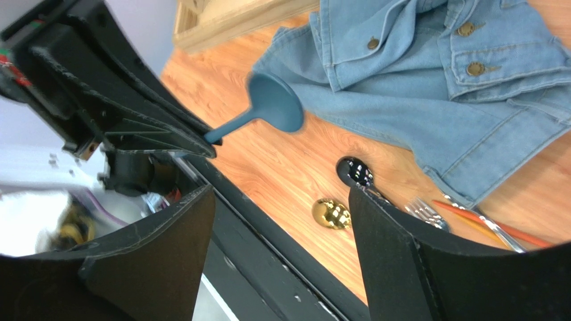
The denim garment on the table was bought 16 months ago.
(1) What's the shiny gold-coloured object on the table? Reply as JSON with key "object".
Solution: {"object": "spoon"}
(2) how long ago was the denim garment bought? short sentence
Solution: It was bought 16 months ago.
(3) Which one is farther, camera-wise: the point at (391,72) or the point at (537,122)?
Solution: the point at (391,72)
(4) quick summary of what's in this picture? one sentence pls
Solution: A wrist-camera view of a wooden table with a denim garment, some spoons, a fork and other utensils, while a black gripper on the left holds a blue-grey spoon-like utensil.
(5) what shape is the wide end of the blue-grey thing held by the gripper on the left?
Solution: It's a rounded oval.
